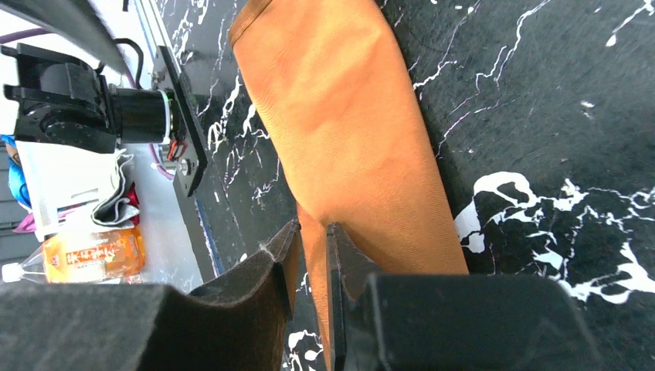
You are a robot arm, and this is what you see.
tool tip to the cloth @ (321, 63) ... 7.9 cm.
